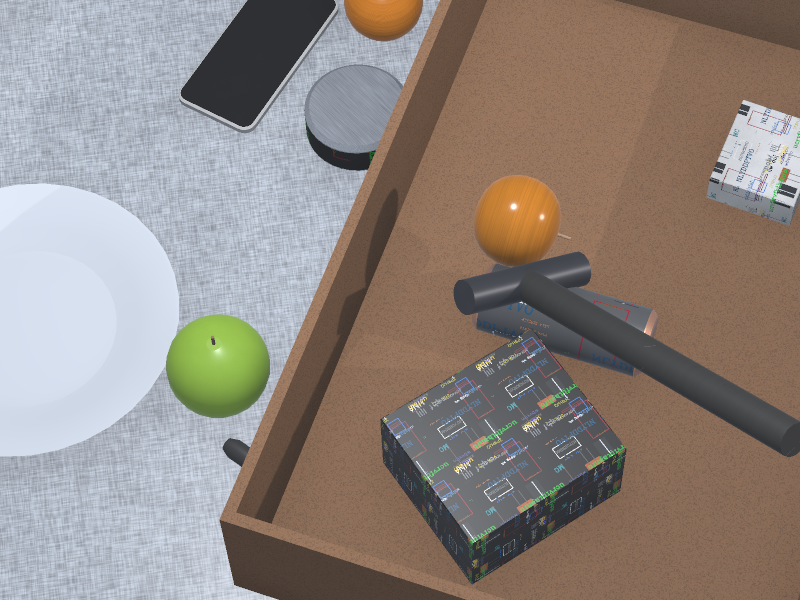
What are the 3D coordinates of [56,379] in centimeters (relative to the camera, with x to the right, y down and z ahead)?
(-26.3, 6.1, 174.7)

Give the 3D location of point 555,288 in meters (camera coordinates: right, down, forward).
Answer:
(0.114, -0.008, 1.670)

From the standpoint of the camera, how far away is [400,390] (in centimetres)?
173.7

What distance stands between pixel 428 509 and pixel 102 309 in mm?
315

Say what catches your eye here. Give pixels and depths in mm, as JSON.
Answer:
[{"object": "can", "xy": [350, 114], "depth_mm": 1822}, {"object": "box", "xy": [760, 164], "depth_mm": 1792}]

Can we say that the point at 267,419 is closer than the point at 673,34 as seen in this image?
Yes

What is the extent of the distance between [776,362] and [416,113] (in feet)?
1.10

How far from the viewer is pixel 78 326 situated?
69.64 inches

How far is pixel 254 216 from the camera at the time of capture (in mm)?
1818

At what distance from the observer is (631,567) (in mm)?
1663

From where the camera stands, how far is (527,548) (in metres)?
1.67

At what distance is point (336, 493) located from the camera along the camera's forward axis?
169.7 cm

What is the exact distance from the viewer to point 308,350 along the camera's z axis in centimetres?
163.7

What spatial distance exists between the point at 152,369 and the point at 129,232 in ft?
0.41

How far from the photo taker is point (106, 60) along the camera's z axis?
189.5 centimetres

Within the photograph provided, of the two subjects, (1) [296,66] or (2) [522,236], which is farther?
(1) [296,66]

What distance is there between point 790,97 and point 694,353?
25.2 cm

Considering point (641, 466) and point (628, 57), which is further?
point (628, 57)
